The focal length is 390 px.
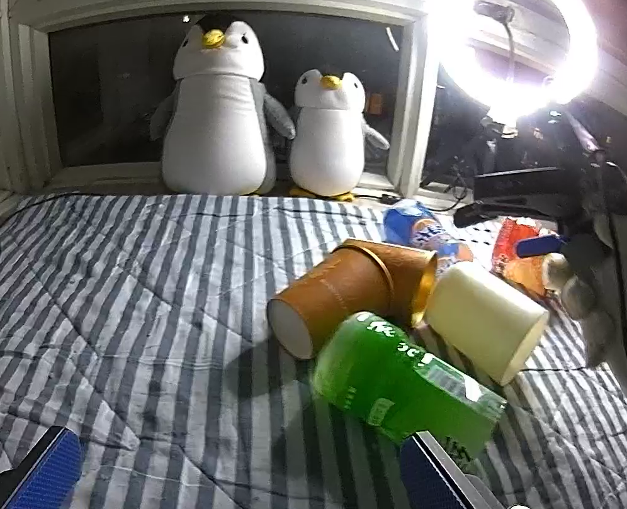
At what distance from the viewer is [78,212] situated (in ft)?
1.558

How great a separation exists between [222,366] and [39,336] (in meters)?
0.167

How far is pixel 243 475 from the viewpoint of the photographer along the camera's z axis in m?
0.197

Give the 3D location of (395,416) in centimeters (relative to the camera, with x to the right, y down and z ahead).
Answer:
(5.1, 9.3, 21.1)

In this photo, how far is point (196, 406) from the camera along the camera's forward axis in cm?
23.7

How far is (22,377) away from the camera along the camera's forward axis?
0.225 meters

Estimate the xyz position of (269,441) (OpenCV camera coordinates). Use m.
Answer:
(-0.025, 0.117, 0.222)

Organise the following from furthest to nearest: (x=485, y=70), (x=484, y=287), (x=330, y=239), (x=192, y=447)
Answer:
(x=485, y=70) → (x=330, y=239) → (x=484, y=287) → (x=192, y=447)

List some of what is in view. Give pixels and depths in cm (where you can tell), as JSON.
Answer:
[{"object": "striped quilt", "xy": [124, 339], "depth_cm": 28.1}, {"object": "ring light", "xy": [515, 34]}, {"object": "green cup", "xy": [405, 387], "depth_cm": 21.3}]

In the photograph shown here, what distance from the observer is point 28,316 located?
0.286 metres

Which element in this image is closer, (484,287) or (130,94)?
(484,287)

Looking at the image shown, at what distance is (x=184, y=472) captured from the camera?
0.630 ft

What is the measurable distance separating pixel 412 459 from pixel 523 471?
19.7cm

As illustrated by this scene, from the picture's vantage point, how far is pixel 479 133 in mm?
620

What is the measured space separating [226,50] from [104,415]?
1.577 ft

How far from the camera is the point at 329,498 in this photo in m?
0.192

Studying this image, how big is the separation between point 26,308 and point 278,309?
24.7cm
